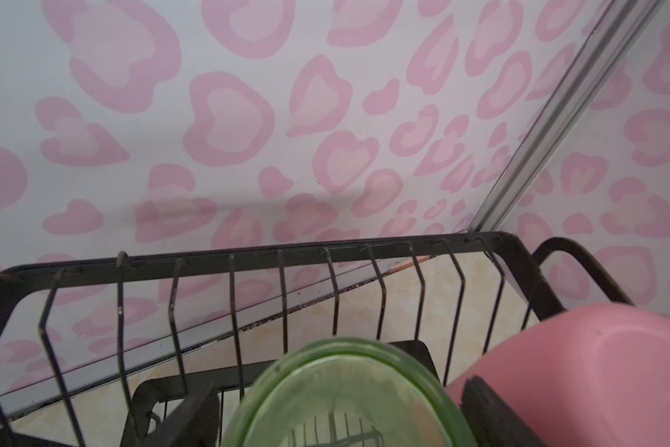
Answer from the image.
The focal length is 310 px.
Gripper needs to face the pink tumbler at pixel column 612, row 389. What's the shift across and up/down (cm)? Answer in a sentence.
It needs 7.1 centimeters right and 1.7 centimeters up.
